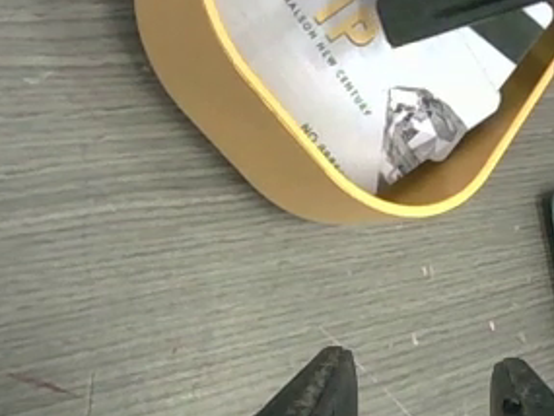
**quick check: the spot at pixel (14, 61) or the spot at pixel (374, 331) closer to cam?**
The spot at pixel (14, 61).

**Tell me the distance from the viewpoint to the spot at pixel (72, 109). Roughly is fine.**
21 cm.

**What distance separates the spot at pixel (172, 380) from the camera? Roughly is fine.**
22 cm.

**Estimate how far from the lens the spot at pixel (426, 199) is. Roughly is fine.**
22 cm.

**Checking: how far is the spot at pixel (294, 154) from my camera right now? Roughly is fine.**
20 cm.

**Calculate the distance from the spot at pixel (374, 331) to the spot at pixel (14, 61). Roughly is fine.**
12 cm.

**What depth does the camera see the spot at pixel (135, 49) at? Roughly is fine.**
22 cm.

